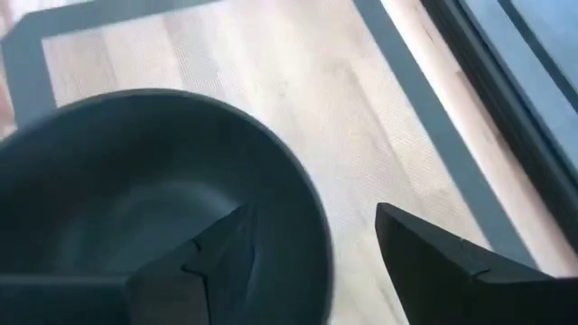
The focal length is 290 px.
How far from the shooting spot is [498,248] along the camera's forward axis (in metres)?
0.207

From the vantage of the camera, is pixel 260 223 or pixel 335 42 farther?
pixel 335 42

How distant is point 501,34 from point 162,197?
29.7cm

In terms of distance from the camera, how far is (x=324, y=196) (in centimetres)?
20.1

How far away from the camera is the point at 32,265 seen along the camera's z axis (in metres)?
0.133

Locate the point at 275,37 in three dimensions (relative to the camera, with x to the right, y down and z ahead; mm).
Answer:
(-11, -102, 234)

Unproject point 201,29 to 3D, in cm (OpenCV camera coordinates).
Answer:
(-6.8, -10.6, 22.8)

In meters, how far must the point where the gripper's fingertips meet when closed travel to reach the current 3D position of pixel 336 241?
0.093

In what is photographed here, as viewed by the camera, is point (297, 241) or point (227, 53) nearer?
point (297, 241)

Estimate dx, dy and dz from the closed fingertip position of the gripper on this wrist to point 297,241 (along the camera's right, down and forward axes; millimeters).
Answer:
(-6, 21, 43)

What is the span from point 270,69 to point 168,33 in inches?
3.25

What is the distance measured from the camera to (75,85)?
20.1cm

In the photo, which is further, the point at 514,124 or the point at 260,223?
the point at 514,124

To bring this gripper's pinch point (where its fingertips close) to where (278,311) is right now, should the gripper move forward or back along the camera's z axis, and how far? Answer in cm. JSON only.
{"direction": "forward", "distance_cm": 3.9}

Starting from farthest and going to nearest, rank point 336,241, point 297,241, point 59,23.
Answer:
point 59,23 > point 336,241 > point 297,241

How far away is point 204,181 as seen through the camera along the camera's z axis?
16.7 centimetres

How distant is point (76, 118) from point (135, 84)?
0.087 m

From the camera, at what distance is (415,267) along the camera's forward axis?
0.258 feet

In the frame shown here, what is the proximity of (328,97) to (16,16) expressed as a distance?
234 mm

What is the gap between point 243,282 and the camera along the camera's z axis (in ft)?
0.282

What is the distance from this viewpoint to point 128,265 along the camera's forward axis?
0.522 feet

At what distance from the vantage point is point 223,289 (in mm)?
69

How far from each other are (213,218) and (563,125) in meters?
0.269

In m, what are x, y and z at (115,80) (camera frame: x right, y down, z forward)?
(-0.123, -0.059, 0.206)

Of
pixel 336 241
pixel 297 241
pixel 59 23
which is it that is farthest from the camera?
pixel 59 23

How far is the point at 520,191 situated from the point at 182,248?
0.254 meters

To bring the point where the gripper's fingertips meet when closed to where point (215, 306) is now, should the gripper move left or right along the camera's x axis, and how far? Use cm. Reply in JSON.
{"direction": "left", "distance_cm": 2.7}
